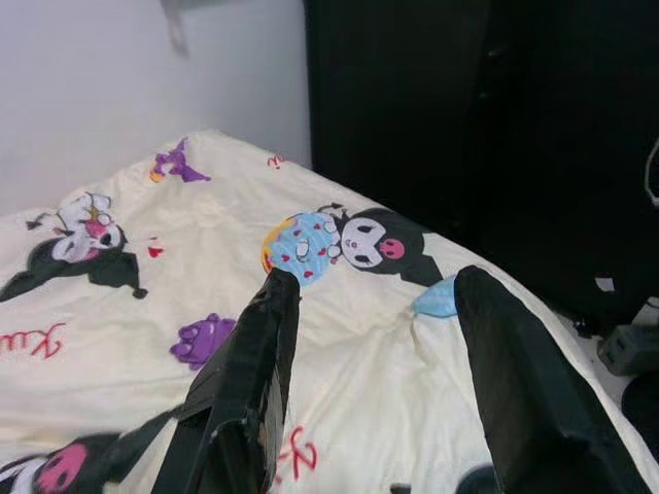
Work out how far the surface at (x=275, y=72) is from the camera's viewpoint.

approximately 104.8 cm

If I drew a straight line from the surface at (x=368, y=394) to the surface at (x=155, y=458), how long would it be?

approximately 19.6 cm

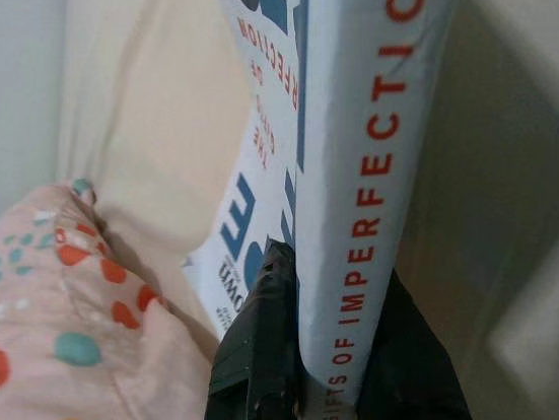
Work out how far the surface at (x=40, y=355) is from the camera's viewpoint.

approximately 20.0 cm

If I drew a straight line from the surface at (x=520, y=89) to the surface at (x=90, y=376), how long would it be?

approximately 19.9 cm

